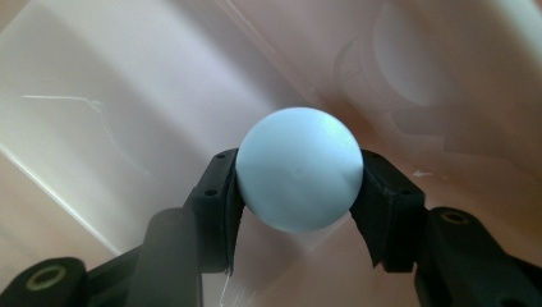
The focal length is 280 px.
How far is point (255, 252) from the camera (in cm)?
16.9
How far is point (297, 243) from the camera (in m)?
0.169
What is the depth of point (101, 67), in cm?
15.0
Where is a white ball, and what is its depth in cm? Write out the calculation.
Location: (299, 160)
Endpoints: (237, 180), (362, 159)
Size in pixels = sqrt((362 - 237)^2 + (180 - 159)^2) = 127 px
Actual size: about 3.9 cm
Distance = focal length * actual size / size in pixels = 280 * 3.9 / 127 = 8.6 cm
